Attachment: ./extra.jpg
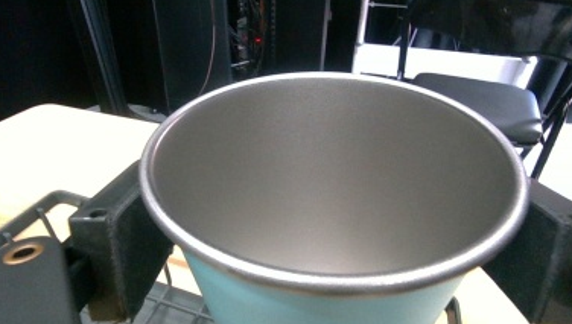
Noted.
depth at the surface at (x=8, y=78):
112.5 centimeters
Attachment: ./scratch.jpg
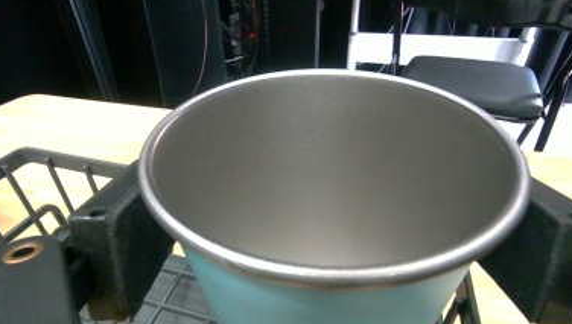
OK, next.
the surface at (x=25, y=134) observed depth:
41.0 centimeters
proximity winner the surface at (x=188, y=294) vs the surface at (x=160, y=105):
the surface at (x=188, y=294)
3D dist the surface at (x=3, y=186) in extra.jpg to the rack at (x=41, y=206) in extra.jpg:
24.0 centimeters
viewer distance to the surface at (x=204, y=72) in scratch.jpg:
146.0 centimeters
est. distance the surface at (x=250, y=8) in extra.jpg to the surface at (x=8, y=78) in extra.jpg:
121.1 centimeters
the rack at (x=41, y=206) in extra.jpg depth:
19.1 centimeters
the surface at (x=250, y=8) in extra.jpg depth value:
185.7 centimeters
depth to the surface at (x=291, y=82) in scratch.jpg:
10.7 centimeters
